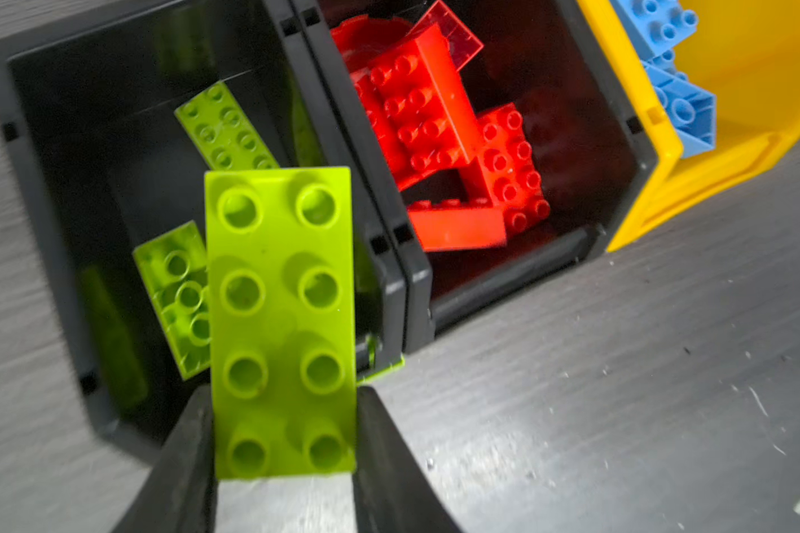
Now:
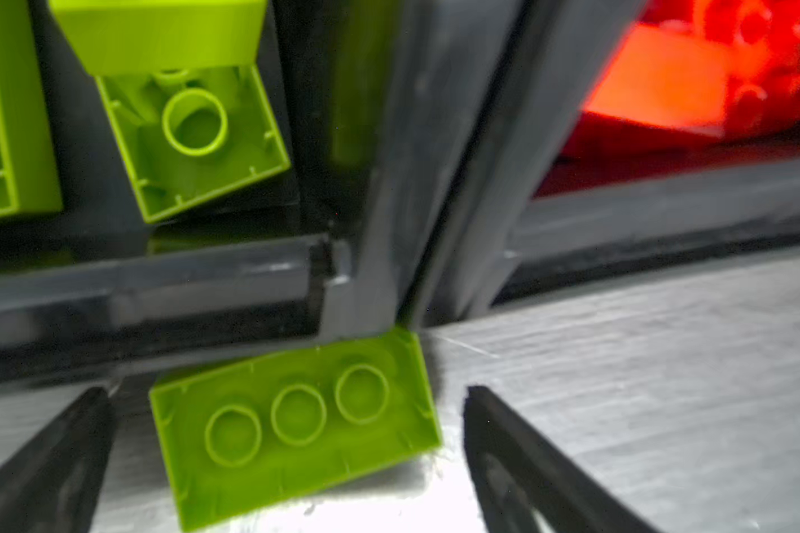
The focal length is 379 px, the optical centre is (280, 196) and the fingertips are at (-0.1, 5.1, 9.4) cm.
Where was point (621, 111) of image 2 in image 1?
[458, 245]
